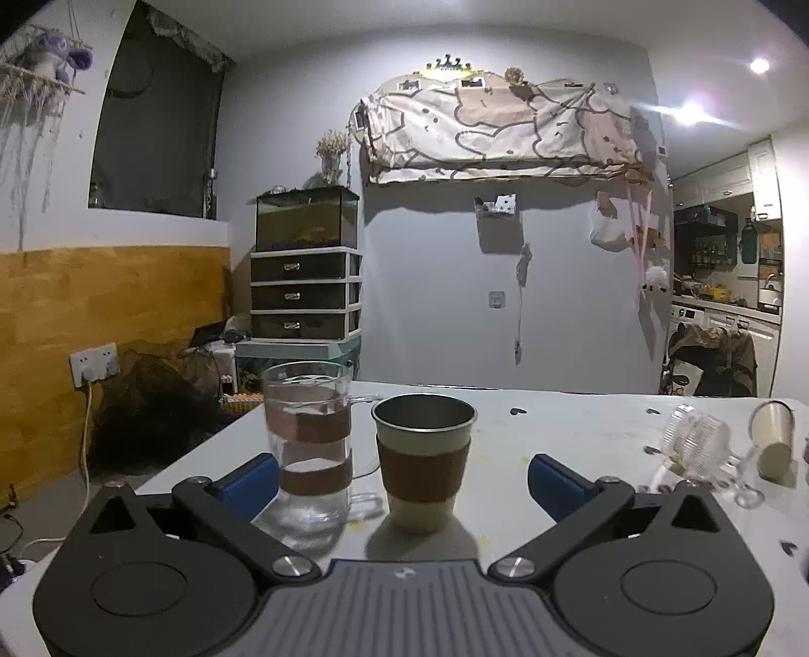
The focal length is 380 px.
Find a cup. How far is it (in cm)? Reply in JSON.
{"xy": [434, 443], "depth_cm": 27.1}
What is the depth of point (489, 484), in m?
0.377
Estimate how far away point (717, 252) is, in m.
2.294
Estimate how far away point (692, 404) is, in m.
0.567
